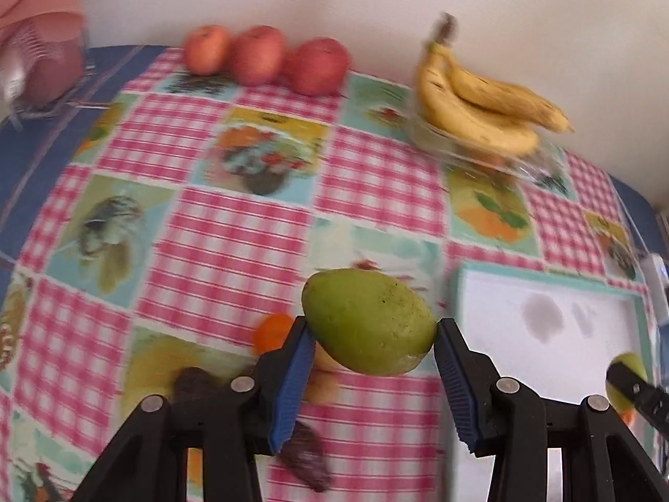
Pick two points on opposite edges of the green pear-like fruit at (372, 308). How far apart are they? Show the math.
Physical size ≈ 3.5 cm
Edges: (334, 359), (395, 279)
Size in the image = √((395 − 334)² + (359 − 279)²) = 101 px
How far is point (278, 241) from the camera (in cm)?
24.7
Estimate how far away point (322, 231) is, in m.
0.260
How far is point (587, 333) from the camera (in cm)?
27.9
